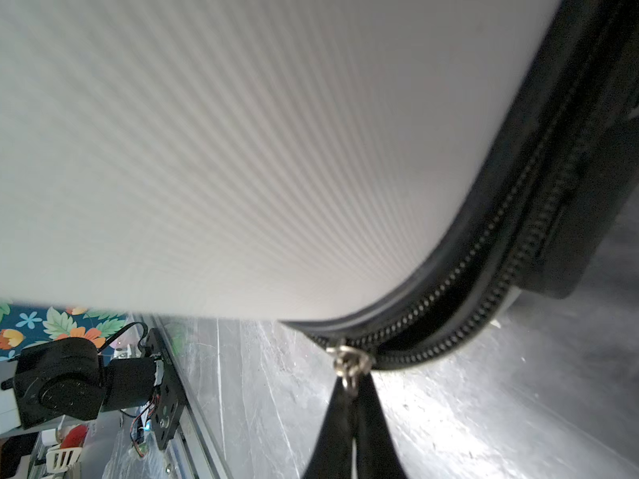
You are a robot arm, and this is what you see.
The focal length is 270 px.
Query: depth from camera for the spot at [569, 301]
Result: That's 11.9 cm.
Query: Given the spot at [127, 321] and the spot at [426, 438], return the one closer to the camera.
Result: The spot at [426, 438], by the look of it.
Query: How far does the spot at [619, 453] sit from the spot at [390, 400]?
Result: roughly 11.1 cm
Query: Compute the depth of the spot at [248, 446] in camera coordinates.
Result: 27.7 cm.
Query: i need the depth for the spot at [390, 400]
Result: Approximately 17.8 cm.
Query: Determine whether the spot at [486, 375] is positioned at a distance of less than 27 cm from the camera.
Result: yes
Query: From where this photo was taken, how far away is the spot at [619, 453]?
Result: About 9.9 cm from the camera.
